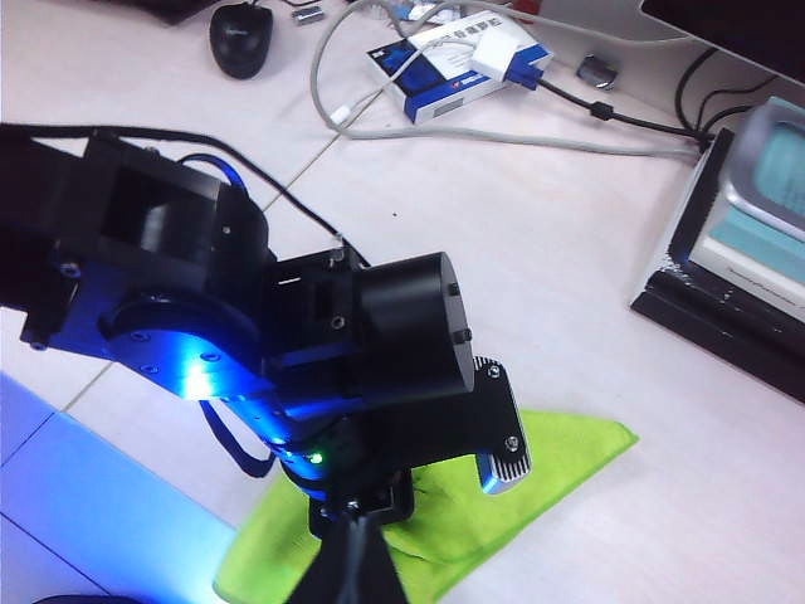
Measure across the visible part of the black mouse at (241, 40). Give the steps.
Actual size ≈ 5.9 cm
Edge pixels: (210, 40), (269, 40)
Size in the image = 269 - 210 = 59 px
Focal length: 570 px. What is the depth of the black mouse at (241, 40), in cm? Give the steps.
Depth = focal length × actual size / size in the image = 570 × 5.9 / 59 = 57.0 cm
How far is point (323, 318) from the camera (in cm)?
21.5
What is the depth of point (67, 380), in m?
0.417
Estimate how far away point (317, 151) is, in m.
0.560
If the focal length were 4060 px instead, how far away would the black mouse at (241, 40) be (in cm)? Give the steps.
Depth = focal length × actual size / size in the image = 4060 × 5.9 / 59 = 406.0 cm
